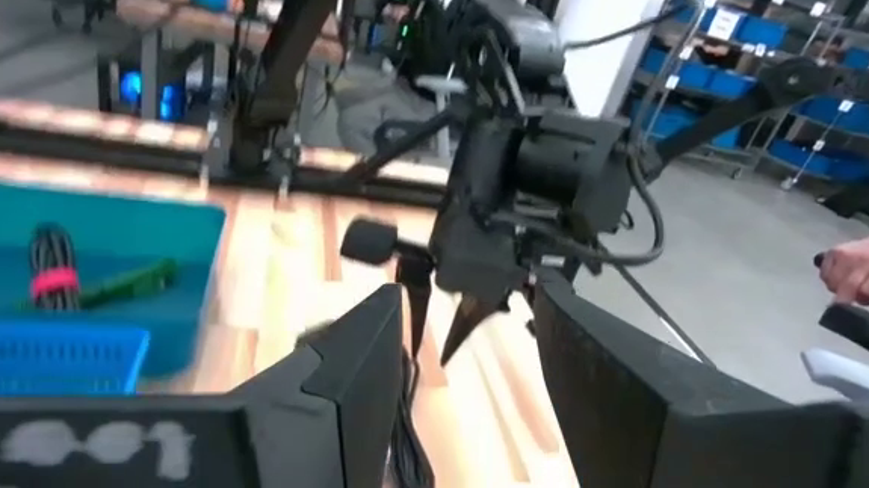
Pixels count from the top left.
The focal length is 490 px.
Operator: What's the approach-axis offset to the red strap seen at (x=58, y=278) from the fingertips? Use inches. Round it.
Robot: Approximately 10 in
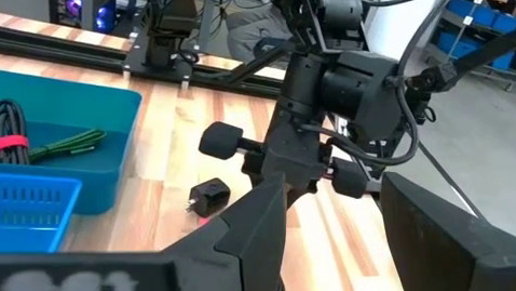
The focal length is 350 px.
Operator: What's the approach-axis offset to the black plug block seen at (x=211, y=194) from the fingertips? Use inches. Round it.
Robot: Approximately 11 in
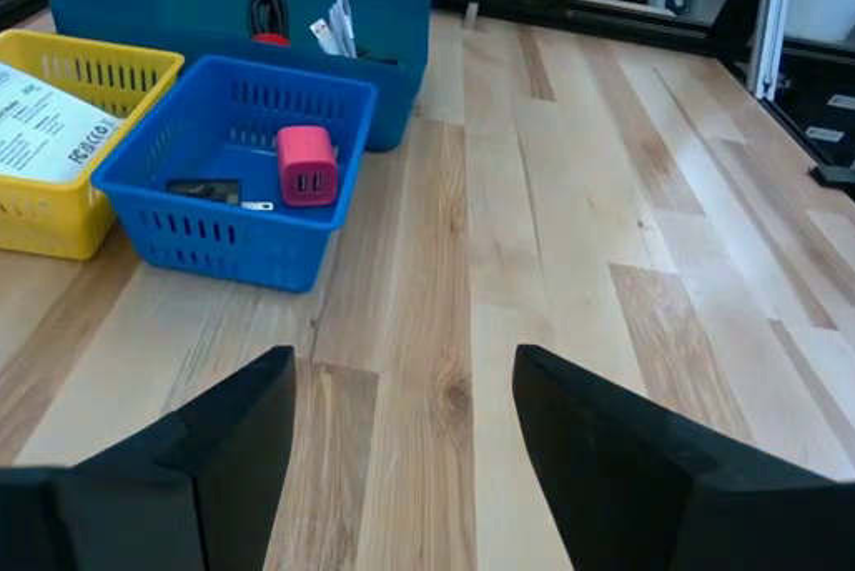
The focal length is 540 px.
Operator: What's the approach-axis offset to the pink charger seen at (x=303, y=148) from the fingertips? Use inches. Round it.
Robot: Approximately 9 in
